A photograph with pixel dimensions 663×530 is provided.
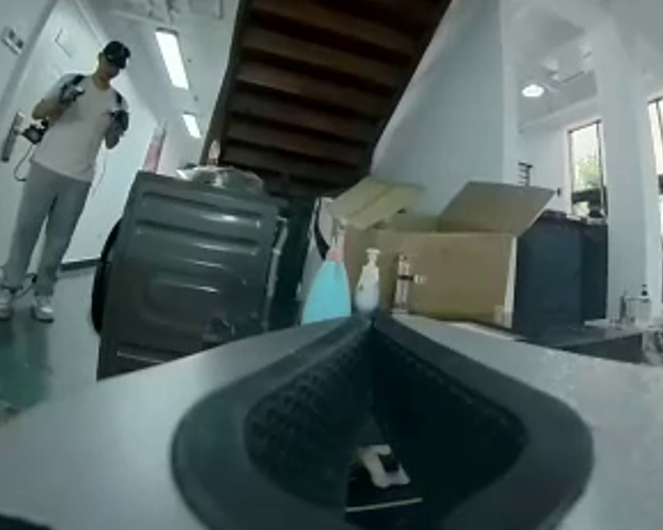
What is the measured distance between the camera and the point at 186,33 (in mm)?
2560

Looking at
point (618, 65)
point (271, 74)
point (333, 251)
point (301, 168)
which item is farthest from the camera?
point (301, 168)

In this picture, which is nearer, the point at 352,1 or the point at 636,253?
the point at 636,253

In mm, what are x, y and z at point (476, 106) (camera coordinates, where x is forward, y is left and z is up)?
(1592, -771, 806)

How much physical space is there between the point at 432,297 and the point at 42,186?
193.9 centimetres

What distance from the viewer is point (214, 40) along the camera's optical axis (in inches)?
102.52

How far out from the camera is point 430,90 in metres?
2.07

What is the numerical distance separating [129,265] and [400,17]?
2059 mm

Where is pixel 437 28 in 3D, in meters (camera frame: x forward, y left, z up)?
(1.785, -0.676, 1.479)

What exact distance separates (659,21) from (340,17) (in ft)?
8.20

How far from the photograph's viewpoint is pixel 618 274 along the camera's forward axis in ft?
5.26

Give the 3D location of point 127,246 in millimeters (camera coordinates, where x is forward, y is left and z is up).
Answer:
(1061, 653, 29)

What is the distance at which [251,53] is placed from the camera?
2.02 metres

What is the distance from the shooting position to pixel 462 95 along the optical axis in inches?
67.43

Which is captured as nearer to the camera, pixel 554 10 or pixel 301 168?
pixel 554 10

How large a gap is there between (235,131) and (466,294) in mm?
2170

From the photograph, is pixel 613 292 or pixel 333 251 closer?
pixel 333 251

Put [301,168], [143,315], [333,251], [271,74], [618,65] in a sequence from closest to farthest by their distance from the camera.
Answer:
[333,251]
[143,315]
[618,65]
[271,74]
[301,168]

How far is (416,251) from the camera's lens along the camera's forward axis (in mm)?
1060

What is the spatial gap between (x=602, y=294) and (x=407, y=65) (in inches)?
76.20

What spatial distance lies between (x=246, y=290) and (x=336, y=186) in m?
2.03

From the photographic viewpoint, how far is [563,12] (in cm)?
150.6

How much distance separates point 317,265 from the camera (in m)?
1.94
